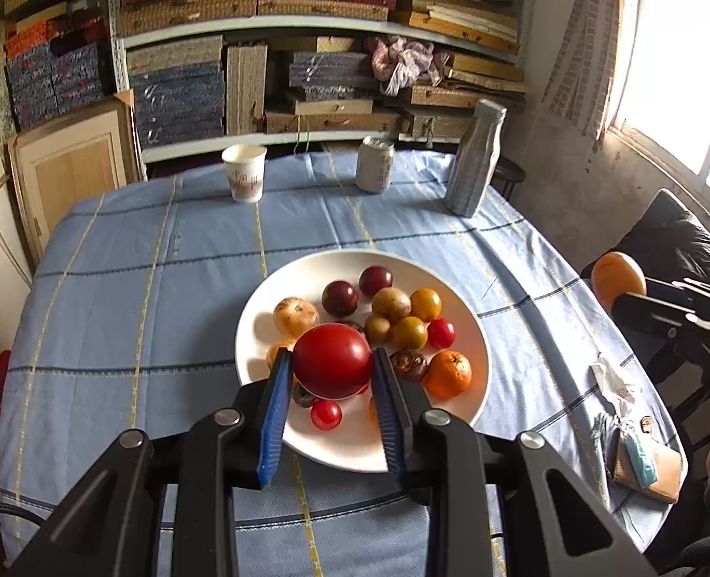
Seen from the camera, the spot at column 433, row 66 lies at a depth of 113.9 centimetres.
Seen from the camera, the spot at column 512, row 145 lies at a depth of 157.3 centimetres.
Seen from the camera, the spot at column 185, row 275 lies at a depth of 37.4 centimetres.
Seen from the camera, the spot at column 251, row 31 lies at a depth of 95.9 centimetres.
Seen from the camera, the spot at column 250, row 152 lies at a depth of 47.4 centimetres.
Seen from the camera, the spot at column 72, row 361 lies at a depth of 25.2 centimetres.
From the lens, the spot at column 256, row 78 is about 104.7 centimetres away.
